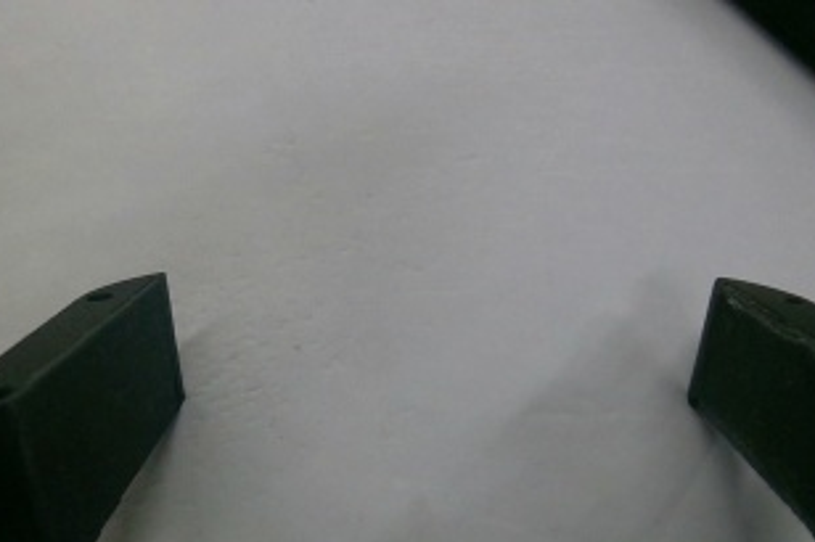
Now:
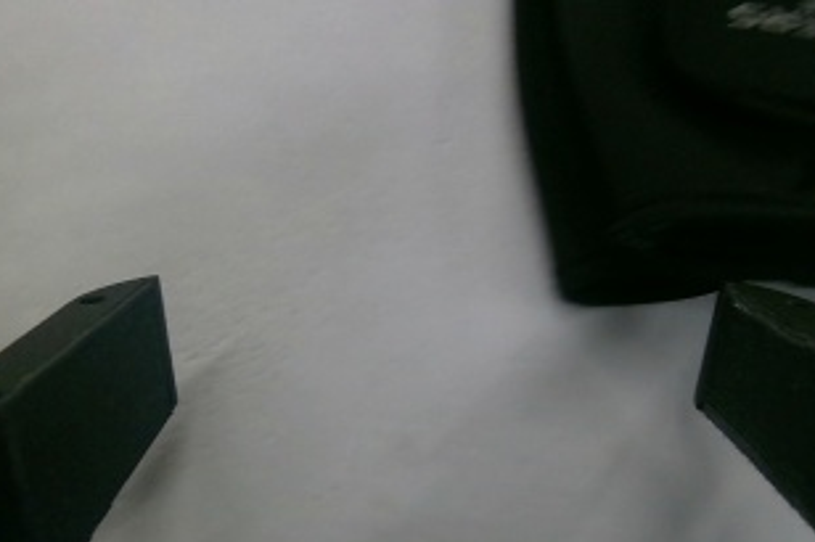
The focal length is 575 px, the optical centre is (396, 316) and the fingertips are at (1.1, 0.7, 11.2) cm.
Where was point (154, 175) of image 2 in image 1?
[150, 185]
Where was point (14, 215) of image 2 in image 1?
out of view
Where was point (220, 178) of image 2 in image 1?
[223, 187]
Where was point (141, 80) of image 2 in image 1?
[142, 85]
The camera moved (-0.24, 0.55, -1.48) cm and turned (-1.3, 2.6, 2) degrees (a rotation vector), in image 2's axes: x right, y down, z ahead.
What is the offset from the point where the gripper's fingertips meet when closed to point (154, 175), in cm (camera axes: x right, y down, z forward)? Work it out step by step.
Same point in image 1: (150, 185)
Lens distortion: small
Without the rotation = (150, 185) rotated by (1.3, -2.6, -2) degrees = (112, 178)
Parallax in x = 112 - 154 = -42 px
Pixels from centre = 112 - 396 = -284 px
Depth = (focal length * move right - pixels from centre * move ahead) / parallax = (575 * (-0.24) - (-284) * (-1.48)) / (-42) = (-138 - 420.32) / (-42) = -558.32 / (-42) = 13.3 cm
Right of the camera = (x - centre x) * depth / focal length = (154 - 396) * 13.3 / 575 = -5.6 cm
Down from the camera = (y - centre y) * depth / focal length = (175 - 316) * 13.3 / 575 = -3.3 cm
From the fingertips = (right, down, depth) - fingertips = (-5.6, -3.3, 13.3) - (1.1, 0.7, 11.2) = (-6.7, -4.0, 2.1) cm
Between the fingers? no
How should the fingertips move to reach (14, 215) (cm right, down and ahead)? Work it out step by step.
Same point in image 1: out of view, so can't triangulate
Depth by eye ≈ 12.0 cm
Right of the camera = (x - centre x) * depth / focal length = (14 - 396) * 12.0 / 575 = -8.0 cm
Down from the camera = (y - centre y) * depth / focal length = (215 - 316) * 12.0 / 575 = -2.1 cm
From the fingertips = (right, down, depth) - fingertips = (-8.0, -2.1, 12.0) - (1.1, 0.7, 11.2) = (-9.1, -2.8, 0.8) cm
Between the fingers? no
